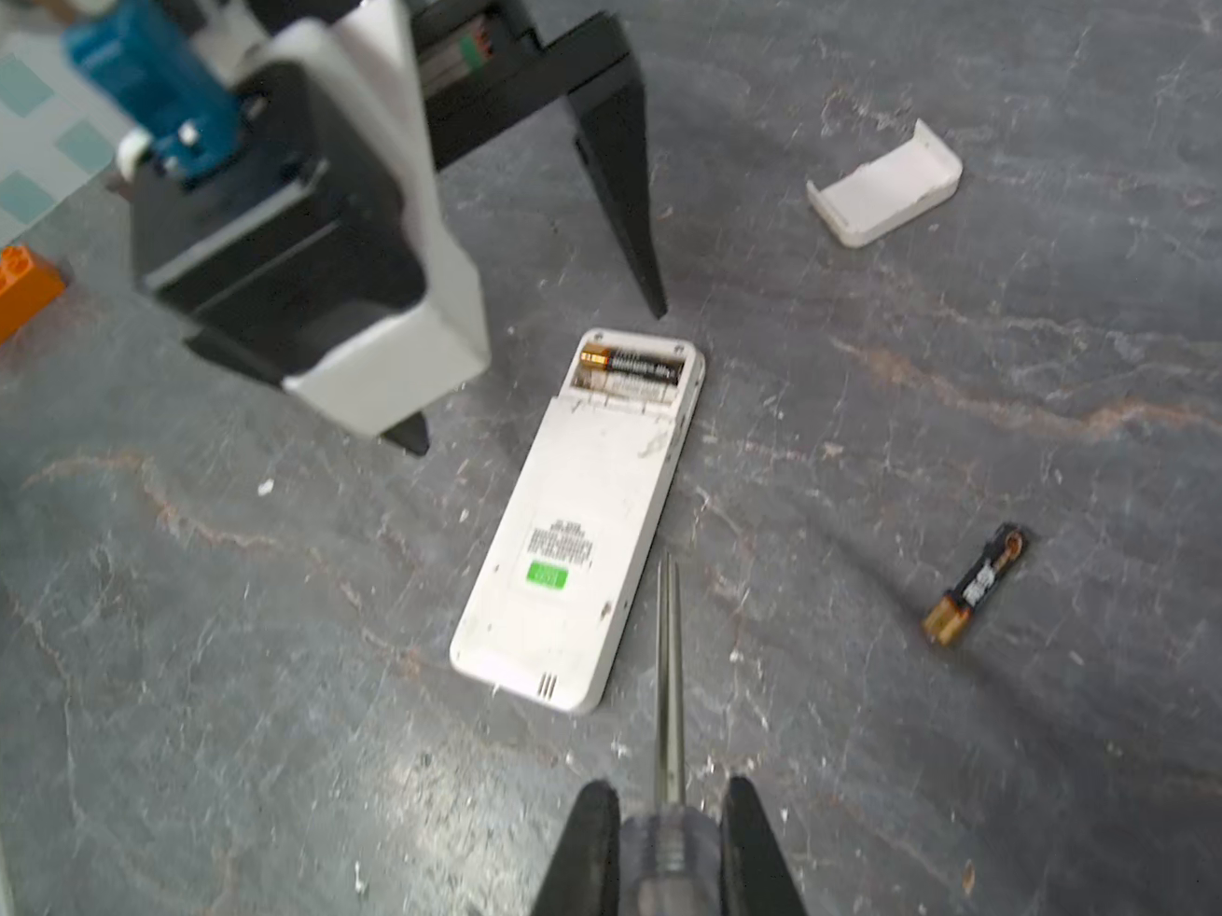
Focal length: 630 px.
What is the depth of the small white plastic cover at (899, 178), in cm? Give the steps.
Physical size ~ 6.2 cm
Edge pixels: (824, 221), (950, 149)
Size in the image = sqrt((950 - 824)**2 + (221 - 149)**2) = 145 px
Distance = focal length * physical size / size in the image = 630 * 6.2 / 145 = 26.9 cm
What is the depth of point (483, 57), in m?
0.15
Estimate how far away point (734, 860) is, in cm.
7.4
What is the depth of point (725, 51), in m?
0.34
